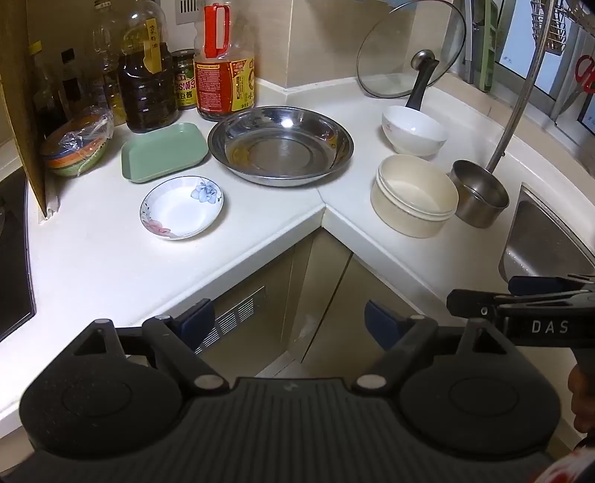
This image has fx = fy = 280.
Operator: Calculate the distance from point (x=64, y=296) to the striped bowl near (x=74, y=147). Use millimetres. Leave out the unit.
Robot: 231
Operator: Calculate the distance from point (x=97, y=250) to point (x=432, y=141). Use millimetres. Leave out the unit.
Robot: 515
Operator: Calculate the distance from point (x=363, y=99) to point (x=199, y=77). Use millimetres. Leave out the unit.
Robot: 407
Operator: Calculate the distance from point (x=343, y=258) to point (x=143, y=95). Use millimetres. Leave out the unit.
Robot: 456
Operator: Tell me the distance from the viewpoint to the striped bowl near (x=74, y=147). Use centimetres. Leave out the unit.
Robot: 31.5
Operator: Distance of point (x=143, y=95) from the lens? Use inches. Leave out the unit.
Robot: 16.0
